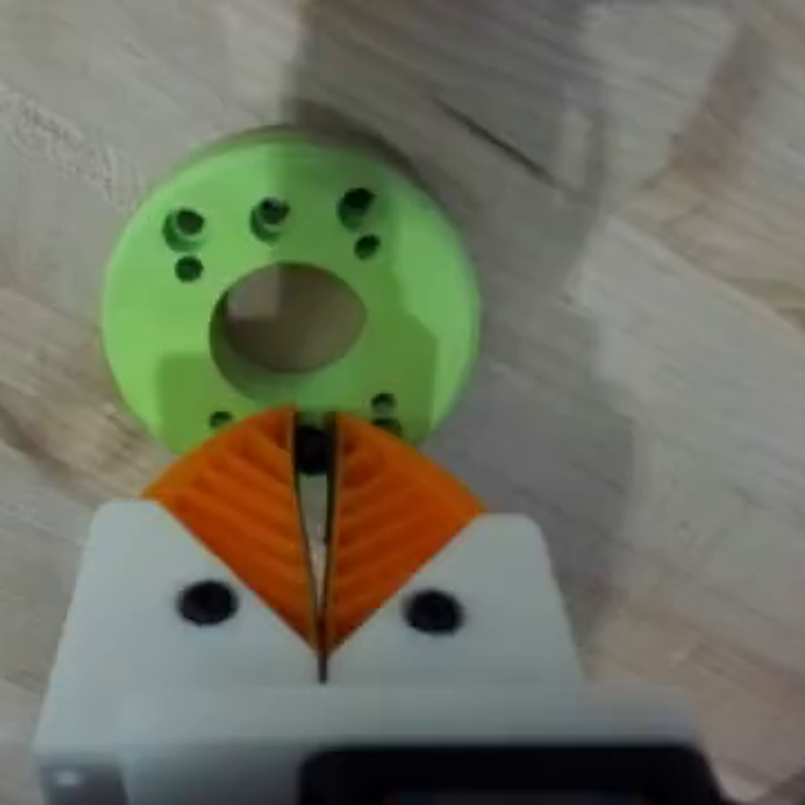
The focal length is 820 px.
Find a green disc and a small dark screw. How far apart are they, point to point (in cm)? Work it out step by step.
Green disc: pixel (282, 200), depth ≈ 17.8 cm
Small dark screw: pixel (209, 600), depth ≈ 13.9 cm
Gap in the image plane ≈ 7.8 cm
Depth gap = 17.8 - 13.9 = 3.9 cm
Straight-line distance = sqrt(gap in the image plane^2 + depth gap^2) = sqrt(7.8^2 + 3.9^2) = 8.7 cm
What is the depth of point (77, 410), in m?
0.223
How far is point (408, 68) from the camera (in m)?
0.180
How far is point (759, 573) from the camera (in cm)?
24.6
